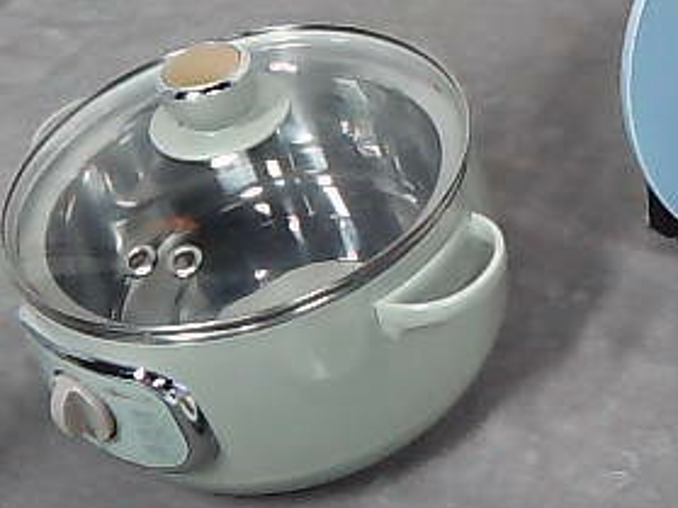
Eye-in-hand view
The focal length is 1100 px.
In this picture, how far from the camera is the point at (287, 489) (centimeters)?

Approx. 55.6 cm

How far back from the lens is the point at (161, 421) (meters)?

Approx. 0.517 m

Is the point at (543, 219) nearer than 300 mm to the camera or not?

No

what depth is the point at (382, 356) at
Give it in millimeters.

Approx. 510 mm

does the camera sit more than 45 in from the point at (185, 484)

No

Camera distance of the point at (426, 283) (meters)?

Approx. 0.507 m

